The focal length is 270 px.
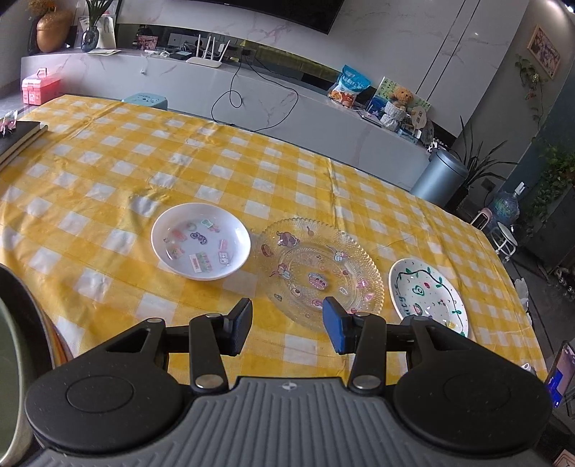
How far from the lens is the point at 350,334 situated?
3.90 inches

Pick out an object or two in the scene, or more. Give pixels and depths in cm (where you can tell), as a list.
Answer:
- small dish (200, 241): 25.8 cm
- cloth (201, 169): 34.7 cm
- clear plate (320, 273)

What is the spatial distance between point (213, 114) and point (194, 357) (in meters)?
1.55

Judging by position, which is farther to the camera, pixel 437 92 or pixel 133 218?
pixel 437 92

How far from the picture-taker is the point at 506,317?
1.251ft

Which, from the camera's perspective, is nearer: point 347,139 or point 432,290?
point 432,290

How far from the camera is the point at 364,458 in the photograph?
0.118 ft

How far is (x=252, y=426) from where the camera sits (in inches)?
1.77

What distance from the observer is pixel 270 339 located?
0.710ft

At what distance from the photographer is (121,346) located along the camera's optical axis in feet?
0.24

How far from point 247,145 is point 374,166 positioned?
1.33m

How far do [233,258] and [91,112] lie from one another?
1.385 ft

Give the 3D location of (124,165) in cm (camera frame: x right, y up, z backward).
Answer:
(-21.7, 9.9, -29.8)

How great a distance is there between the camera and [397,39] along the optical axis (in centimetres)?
120.9

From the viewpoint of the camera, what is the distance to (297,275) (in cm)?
27.6

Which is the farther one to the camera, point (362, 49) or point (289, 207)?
point (362, 49)

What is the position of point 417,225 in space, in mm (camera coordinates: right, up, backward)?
(241, 27, -461)

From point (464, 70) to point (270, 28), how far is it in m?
1.32
